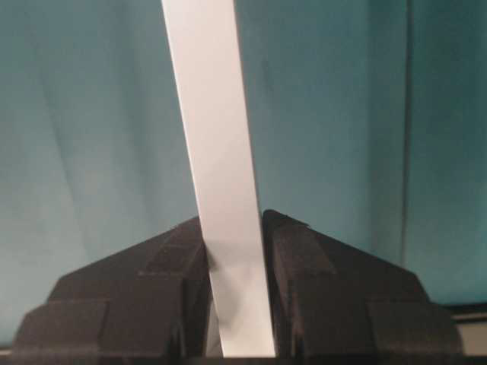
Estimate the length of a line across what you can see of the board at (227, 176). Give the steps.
Actual size ≈ 1.4 cm
Endpoints: (193, 182), (253, 173)
Apparent size = √((253 - 193)² + (182 - 173)²) = 61 px
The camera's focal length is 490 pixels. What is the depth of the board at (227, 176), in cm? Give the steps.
Distance from the camera = focal length × actual size / apparent size = 490 × 1.4 / 61 = 11.2 cm
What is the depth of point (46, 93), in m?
0.461
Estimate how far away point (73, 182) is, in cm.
49.5
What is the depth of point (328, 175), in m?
0.490
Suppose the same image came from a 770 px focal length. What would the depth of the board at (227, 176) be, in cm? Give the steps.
Distance from the camera = focal length × actual size / apparent size = 770 × 1.4 / 61 = 17.7 cm
